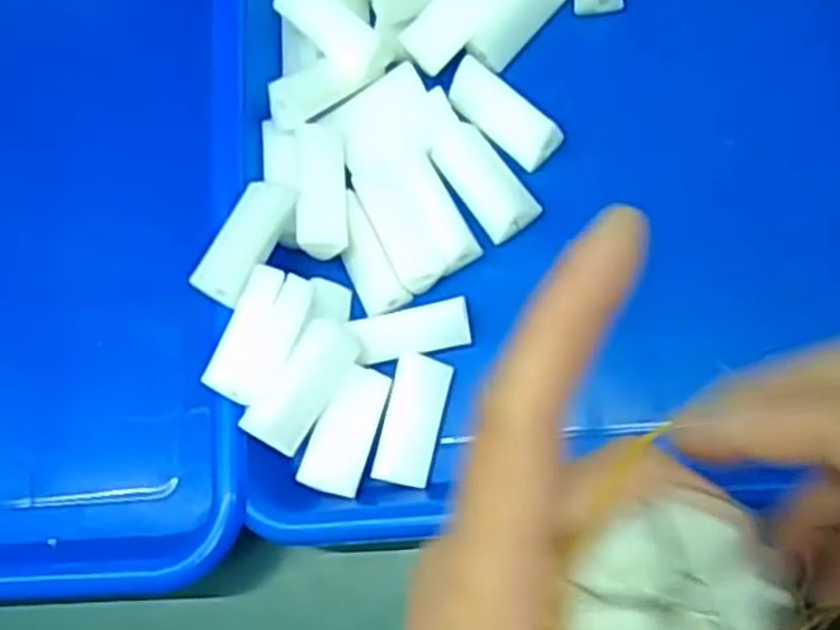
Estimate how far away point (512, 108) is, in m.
0.309
